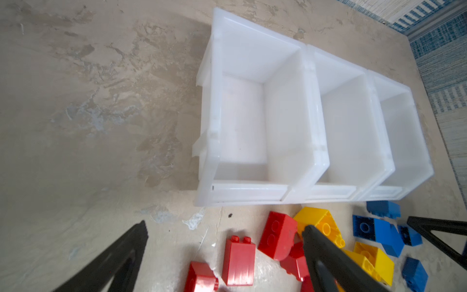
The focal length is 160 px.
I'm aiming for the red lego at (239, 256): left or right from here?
right
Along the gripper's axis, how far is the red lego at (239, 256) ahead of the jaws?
4.6 cm
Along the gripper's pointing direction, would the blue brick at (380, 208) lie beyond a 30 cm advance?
no
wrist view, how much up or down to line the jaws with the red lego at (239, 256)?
down: 9.7 cm
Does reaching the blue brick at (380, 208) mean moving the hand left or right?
right
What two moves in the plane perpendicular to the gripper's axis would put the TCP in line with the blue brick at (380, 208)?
right: 26.4 cm, then down: 13.1 cm
